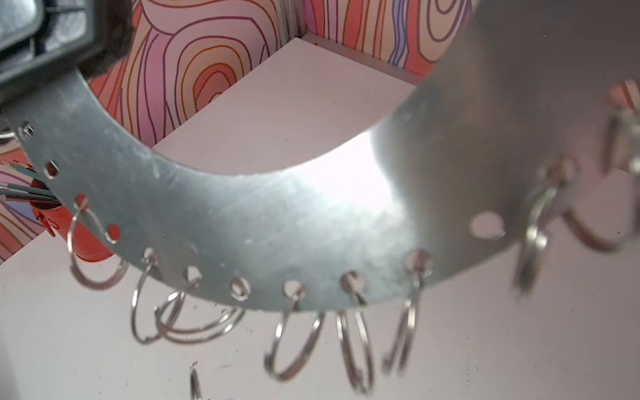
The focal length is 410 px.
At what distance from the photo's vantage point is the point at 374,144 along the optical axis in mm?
79

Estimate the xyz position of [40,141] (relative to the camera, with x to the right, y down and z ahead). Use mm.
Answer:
(-70, -14, 90)

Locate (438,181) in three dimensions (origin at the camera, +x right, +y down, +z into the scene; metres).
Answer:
(0.019, -0.003, 0.079)

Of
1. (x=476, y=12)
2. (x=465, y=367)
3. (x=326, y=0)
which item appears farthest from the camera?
(x=326, y=0)

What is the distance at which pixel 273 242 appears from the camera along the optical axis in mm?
85

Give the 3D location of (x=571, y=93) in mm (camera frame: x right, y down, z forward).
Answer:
(35, -15, 74)

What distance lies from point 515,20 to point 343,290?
0.05 meters

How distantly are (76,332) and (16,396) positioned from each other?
92 mm

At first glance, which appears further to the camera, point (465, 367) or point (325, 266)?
point (465, 367)

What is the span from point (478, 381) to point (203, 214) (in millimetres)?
402

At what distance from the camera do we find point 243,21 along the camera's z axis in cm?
72.6

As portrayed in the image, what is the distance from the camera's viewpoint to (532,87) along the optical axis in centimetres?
7.4

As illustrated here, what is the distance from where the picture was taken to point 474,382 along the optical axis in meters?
0.42

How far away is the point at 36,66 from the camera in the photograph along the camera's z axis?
0.08m

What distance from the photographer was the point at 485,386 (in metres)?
0.42

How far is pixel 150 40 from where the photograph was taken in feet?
1.99

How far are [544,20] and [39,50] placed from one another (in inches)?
3.70

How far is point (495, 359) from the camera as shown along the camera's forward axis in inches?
17.16

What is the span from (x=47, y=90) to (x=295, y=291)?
0.07m

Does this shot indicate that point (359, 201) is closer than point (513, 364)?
Yes

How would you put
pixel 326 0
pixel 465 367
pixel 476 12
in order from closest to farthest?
pixel 476 12 < pixel 465 367 < pixel 326 0

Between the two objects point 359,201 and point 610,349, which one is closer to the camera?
point 359,201

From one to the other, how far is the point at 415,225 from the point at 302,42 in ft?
2.43
